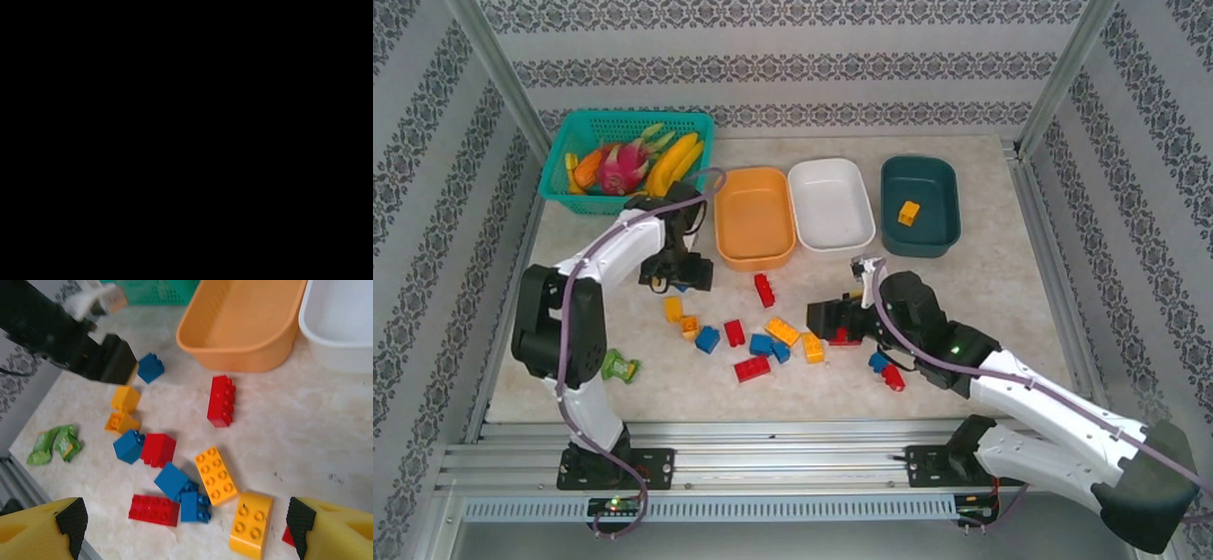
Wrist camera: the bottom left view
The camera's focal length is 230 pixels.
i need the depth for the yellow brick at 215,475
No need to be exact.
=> 26 cm
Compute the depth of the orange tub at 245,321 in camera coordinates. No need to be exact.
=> 37 cm
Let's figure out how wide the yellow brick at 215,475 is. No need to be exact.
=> 3 cm
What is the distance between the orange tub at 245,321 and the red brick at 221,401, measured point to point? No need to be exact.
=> 17 cm
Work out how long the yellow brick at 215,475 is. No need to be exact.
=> 6 cm
